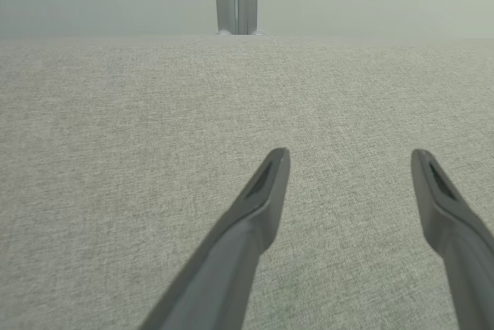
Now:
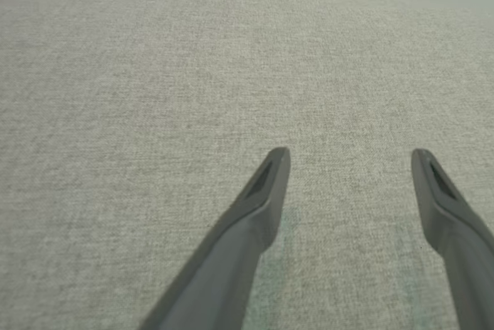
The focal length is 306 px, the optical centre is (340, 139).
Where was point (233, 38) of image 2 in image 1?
[37, 115]
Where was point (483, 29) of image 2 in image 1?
[334, 67]
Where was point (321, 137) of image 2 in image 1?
[109, 224]
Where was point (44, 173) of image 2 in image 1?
out of view
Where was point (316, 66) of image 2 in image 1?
[128, 137]
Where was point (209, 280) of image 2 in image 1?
on the gripper
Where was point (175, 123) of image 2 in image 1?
out of view
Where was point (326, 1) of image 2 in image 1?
[169, 55]
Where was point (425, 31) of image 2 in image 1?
[270, 78]
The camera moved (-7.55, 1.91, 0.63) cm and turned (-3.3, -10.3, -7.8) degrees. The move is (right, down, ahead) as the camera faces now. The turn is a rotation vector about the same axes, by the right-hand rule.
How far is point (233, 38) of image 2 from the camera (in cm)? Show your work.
Match in image 1: (37, 115)
Lens distortion: too large to triangulate
Depth by eye ≈ 20.2 cm
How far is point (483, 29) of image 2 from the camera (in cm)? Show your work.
Match in image 1: (334, 67)
Lens distortion: small
With the camera's turn undone = (334, 67) rotated by (3.3, 10.3, 7.8) degrees = (401, 50)
Disparity in x = 401 − 483 = -82 px
Pixels from centre = 401 − 340 = 61 px
Depth = (focal length × move right − pixels from centre × move ahead) / disparity = (306 × (-7.55) − 61 × 0.63) / (-82) = (-2310.3 − 38.43) / (-82) = -2348.73 / (-82) = 28.6 cm
